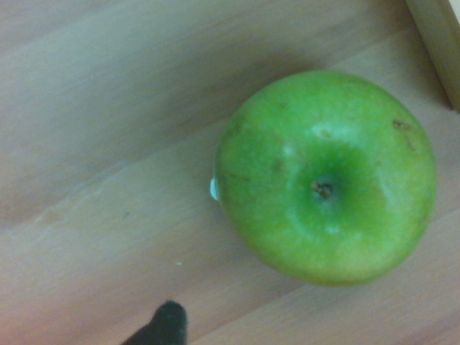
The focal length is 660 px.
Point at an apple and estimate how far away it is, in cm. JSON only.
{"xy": [324, 184], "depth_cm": 19.3}
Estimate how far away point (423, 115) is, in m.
0.26
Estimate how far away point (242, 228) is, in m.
0.20
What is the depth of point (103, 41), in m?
0.25
